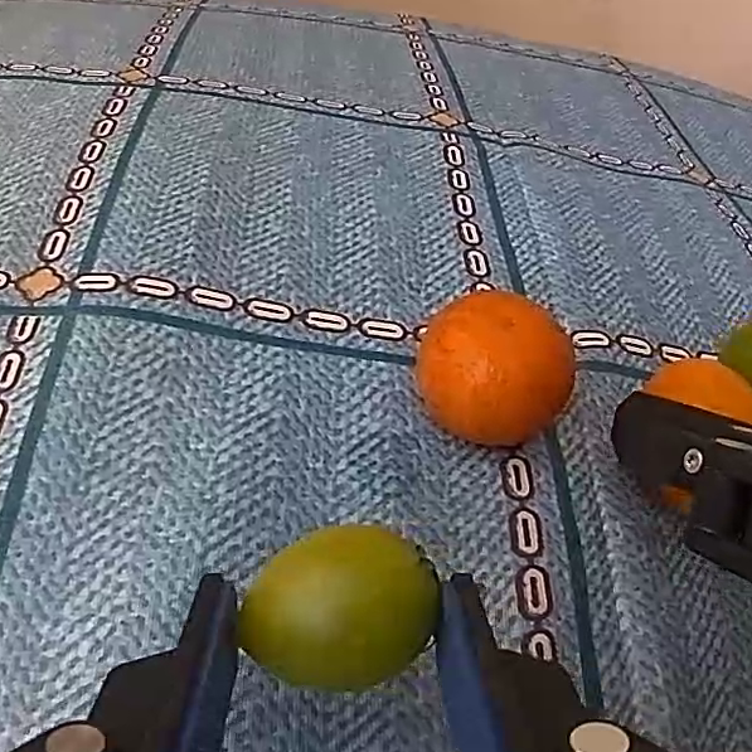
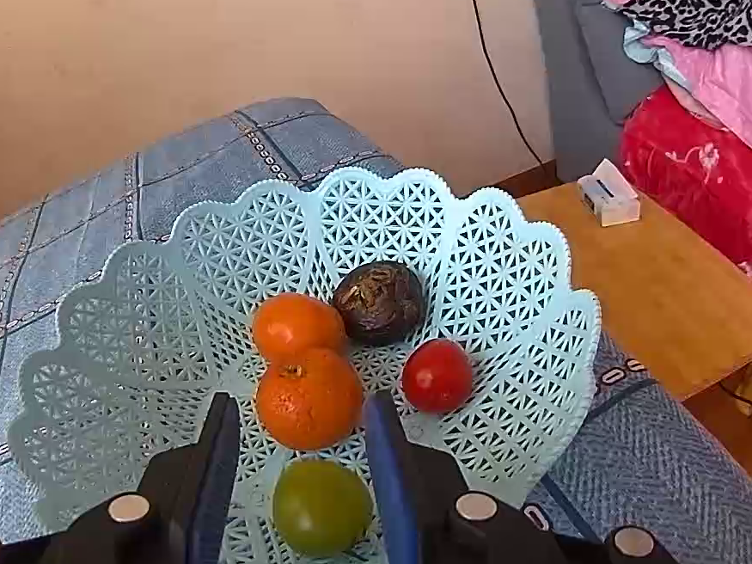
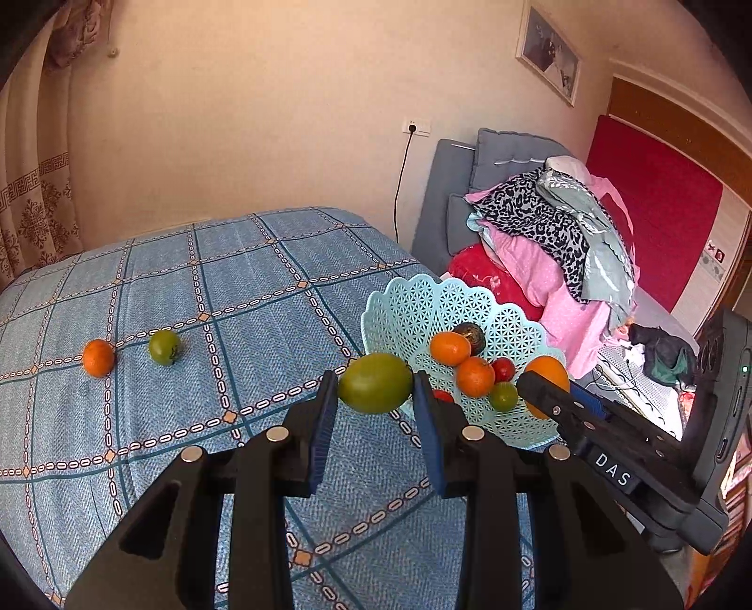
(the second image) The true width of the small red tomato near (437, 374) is 27 mm.
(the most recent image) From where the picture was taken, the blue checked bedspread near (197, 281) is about 331 mm away.
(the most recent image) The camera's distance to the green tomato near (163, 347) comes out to 220 mm.
